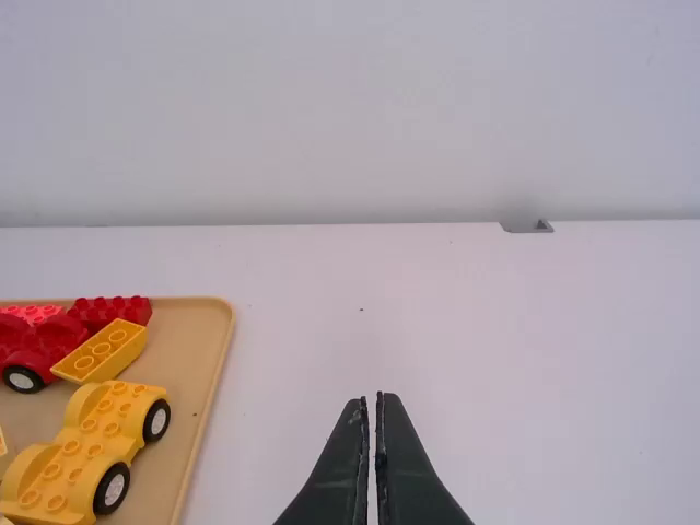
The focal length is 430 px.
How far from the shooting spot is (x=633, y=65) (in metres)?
0.499

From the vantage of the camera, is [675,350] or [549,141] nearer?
[675,350]

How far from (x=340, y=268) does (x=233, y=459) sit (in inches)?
9.33

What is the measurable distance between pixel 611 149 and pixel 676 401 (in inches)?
13.99

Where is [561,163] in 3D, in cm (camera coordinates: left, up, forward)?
(-26.8, 13.7, 56.2)

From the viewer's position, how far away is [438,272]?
470 mm

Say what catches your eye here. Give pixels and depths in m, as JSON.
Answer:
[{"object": "smaller yellow brick", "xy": [104, 349], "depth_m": 0.333}]

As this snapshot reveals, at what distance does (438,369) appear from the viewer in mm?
352

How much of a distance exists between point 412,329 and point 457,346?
4.3 cm

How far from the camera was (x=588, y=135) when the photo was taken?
0.543 m

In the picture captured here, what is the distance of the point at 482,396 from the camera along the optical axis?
330 mm

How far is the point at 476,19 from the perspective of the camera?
46.3cm

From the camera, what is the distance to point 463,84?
501 mm

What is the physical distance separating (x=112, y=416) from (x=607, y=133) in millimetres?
612

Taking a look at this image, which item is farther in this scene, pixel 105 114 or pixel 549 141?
pixel 549 141

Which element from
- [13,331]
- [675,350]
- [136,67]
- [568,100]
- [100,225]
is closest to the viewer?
[13,331]

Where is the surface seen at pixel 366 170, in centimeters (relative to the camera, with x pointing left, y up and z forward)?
(-1.0, 12.5, 55.2)

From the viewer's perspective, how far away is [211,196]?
55.9 cm
